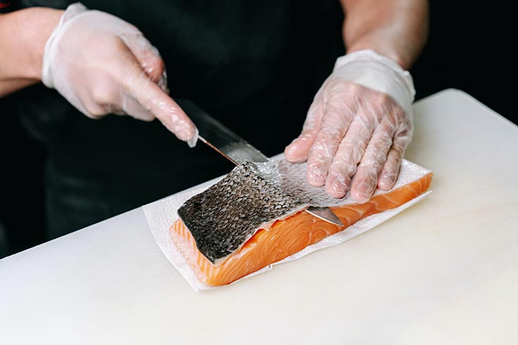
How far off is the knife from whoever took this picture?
approximately 75 cm
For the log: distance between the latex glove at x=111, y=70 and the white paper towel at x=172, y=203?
approximately 13 cm
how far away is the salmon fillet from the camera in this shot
approximately 69 cm
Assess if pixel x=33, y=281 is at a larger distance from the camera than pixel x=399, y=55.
no
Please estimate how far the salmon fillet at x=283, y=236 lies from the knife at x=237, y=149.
approximately 10 cm
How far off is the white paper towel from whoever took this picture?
approximately 73 cm
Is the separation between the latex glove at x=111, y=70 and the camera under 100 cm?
yes
